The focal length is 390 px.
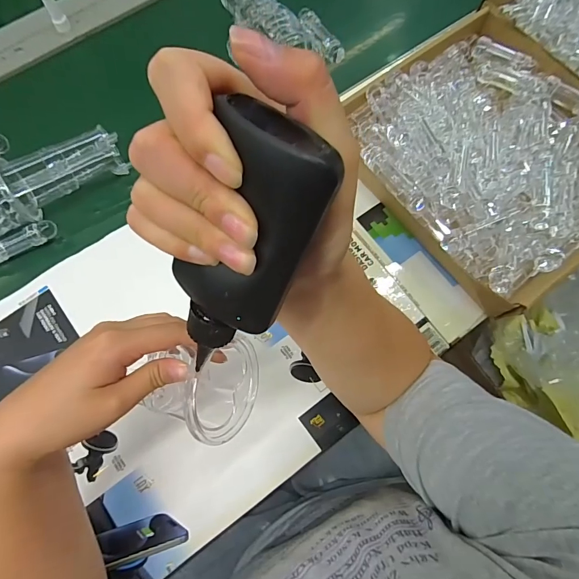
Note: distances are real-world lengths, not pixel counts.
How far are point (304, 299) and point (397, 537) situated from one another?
196 millimetres

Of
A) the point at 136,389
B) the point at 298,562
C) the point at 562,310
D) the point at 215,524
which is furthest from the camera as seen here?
the point at 562,310

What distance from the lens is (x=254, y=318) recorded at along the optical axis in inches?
6.77

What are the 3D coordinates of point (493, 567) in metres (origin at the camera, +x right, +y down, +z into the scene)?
(0.112, 0.154, 0.212)

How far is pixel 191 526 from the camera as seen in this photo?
0.368 metres

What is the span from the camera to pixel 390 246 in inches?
18.28

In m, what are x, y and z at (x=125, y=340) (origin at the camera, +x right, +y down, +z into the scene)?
(-0.100, 0.031, 0.230)

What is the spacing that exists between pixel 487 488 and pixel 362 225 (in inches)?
12.20

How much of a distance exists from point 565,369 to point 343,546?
18.80 inches

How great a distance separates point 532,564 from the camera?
7.89 inches

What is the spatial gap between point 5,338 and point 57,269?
0.091 m

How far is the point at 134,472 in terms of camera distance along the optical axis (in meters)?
0.380

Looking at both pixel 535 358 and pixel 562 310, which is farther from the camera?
pixel 562 310

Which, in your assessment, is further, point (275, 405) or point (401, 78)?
point (401, 78)

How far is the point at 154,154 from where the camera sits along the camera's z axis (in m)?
0.132

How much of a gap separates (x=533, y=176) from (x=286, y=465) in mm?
411

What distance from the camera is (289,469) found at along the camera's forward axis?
1.280 feet

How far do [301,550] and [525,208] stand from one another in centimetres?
39.2

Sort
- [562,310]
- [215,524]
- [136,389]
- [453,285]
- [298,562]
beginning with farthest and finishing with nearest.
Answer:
[562,310] > [453,285] > [215,524] > [298,562] > [136,389]

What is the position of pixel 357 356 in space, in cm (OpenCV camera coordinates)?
(5.0, 5.0, 28.5)

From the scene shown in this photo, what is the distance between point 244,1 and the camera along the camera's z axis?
0.528m

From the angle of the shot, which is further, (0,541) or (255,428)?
(255,428)

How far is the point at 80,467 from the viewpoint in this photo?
38.0 cm
